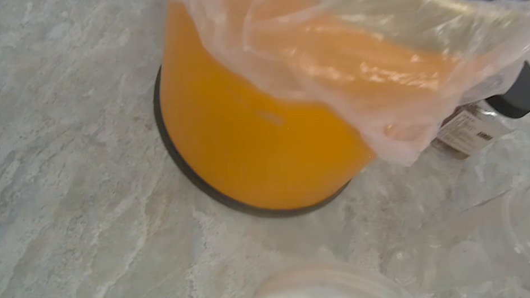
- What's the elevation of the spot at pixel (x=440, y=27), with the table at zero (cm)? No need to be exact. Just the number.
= 26
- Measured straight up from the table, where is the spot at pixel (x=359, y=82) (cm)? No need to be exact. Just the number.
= 22
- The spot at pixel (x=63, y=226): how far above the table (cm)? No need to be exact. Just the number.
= 0
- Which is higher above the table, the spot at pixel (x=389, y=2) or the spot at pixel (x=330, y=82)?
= spot at pixel (x=389, y=2)
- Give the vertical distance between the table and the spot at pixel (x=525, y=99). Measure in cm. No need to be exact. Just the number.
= 11
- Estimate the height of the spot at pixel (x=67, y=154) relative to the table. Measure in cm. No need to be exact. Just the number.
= 0
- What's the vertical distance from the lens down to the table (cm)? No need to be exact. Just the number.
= 35
